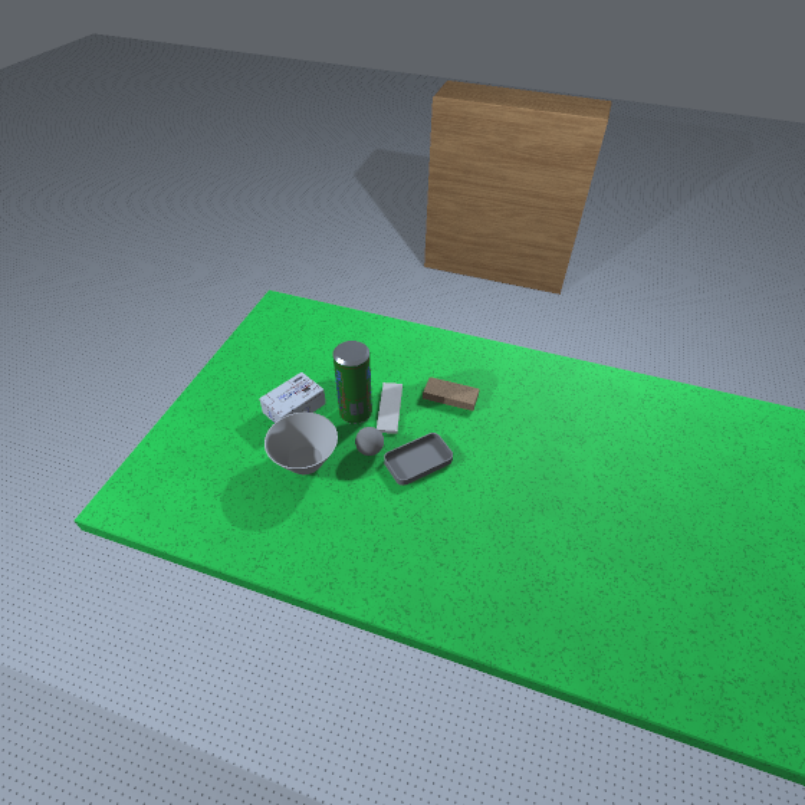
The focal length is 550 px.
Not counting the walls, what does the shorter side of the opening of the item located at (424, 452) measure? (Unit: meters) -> 0.054 metres
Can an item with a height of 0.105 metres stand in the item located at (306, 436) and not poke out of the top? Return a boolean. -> false
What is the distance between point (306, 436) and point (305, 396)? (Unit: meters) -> 0.069 metres
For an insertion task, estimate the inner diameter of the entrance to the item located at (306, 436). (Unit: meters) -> 0.100 metres
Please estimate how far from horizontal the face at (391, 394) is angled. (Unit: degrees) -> 0 degrees
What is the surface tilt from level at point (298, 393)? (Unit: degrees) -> 0 degrees
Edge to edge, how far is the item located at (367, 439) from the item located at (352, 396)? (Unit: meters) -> 0.032 metres
